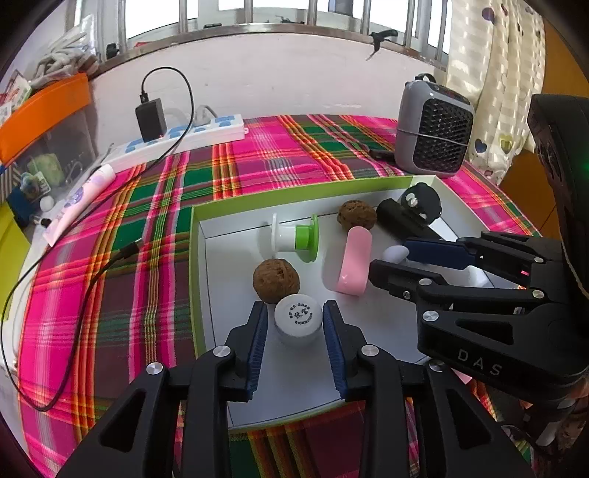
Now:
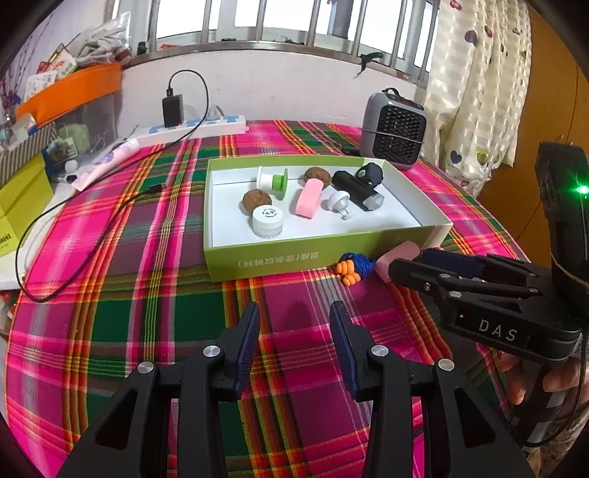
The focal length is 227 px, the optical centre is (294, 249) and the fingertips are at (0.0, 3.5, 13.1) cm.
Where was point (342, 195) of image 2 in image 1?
[399, 251]
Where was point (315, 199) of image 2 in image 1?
[366, 267]
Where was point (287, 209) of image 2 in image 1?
[319, 277]
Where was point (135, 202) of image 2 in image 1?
[108, 272]
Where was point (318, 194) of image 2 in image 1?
[369, 256]
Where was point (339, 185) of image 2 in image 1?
[383, 221]
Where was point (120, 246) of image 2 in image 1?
[99, 352]
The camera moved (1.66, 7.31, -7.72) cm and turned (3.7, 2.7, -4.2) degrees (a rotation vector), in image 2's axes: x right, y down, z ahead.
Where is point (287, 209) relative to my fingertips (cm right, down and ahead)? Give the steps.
In image 1: (319, 277)
Lens distortion: small
Corrected for the turn = (319, 277) rotated by (-3.7, -2.7, 4.2) degrees = (306, 293)
Disparity in y = 293 − 209 = 84 px
Pixels from centre = 293 − 249 = 44 px
Depth = (focal length × move down − pixels from centre × move ahead) / disparity = (227 × 7.31 − 44 × (-7.72)) / 84 = (1659.37 − (-339.68)) / 84 = 1999.05 / 84 = 23.8 cm
Right of the camera = (x − centre x) × depth / focal length = (287 − 294) × 23.8 / 227 = -0.7 cm
Down from the camera = (y − centre y) × depth / focal length = (209 − 249) × 23.8 / 227 = -4.2 cm
From the fingertips = (right, down, depth) − fingertips = (-0.7, -4.2, 23.8) − (0.0, 3.5, 13.1) = (-0.7, -7.7, 10.7) cm
Between the fingers? no
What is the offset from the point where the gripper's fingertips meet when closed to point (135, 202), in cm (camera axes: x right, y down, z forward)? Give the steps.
In image 1: (108, 272)
Lens distortion: too large to triangulate
Depth by eye ≈ 21.8 cm
Right of the camera ≈ -18.9 cm
Down from the camera ≈ -5.6 cm
From the fingertips = (right, down, depth) − fingertips = (-18.9, -5.6, 21.8) − (0.0, 3.5, 13.1) = (-18.9, -9.1, 8.7) cm
Between the fingers? no
